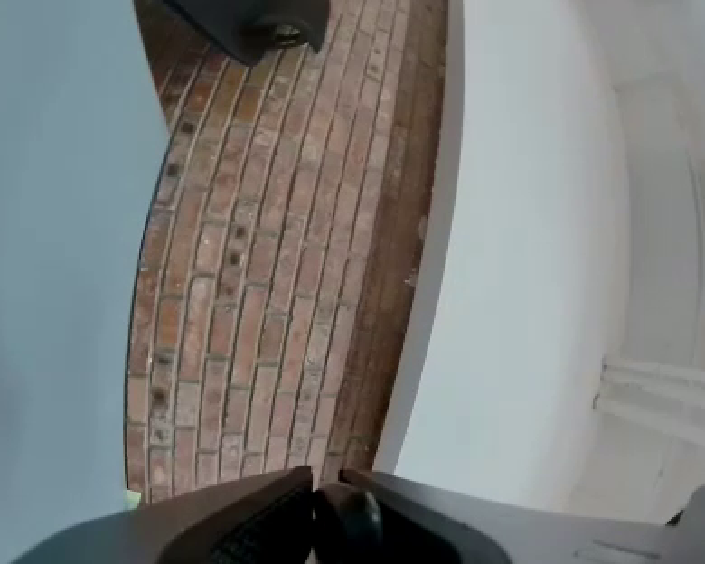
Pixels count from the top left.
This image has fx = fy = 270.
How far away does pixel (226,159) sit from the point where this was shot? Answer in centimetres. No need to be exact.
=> 59 centimetres
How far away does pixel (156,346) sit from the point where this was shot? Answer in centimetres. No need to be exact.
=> 50 centimetres
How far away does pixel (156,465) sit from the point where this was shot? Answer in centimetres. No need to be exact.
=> 46 centimetres
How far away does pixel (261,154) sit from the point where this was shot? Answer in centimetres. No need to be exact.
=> 62 centimetres
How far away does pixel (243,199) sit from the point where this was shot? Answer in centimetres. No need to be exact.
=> 60 centimetres
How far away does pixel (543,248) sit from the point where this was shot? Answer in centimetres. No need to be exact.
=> 86 centimetres
